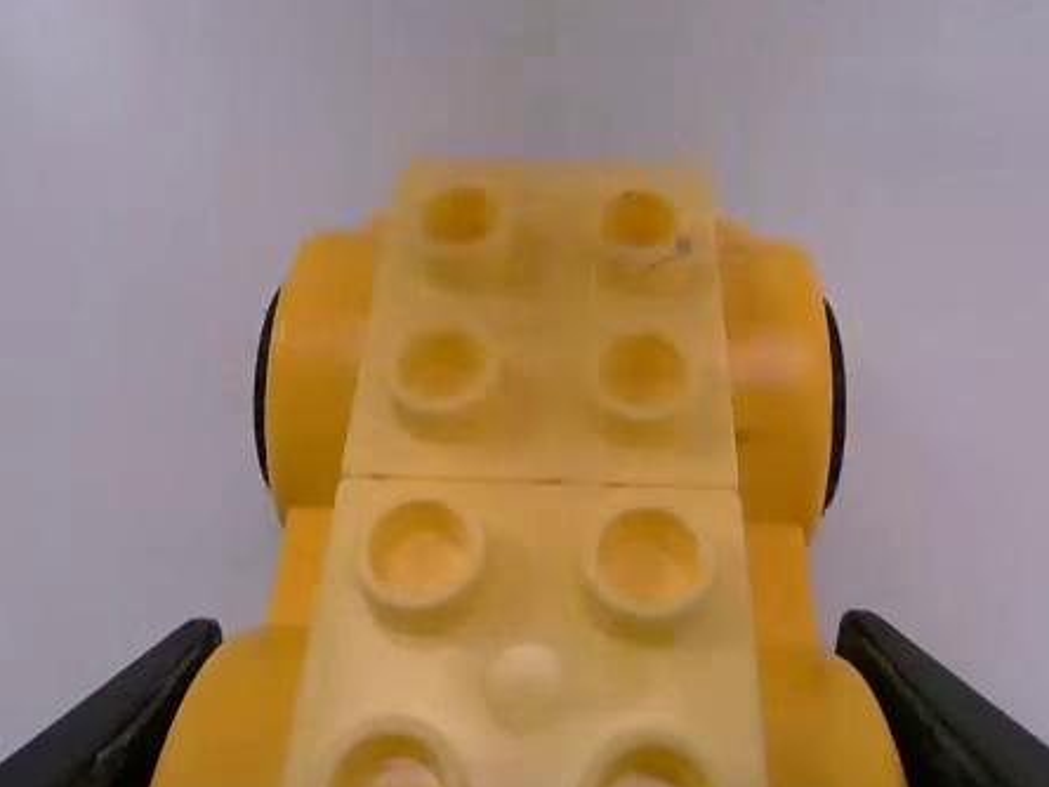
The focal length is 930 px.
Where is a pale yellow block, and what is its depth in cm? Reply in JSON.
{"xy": [510, 632], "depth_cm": 6.6}
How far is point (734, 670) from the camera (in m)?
0.064
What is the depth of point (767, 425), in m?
0.089
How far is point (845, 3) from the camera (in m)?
0.191
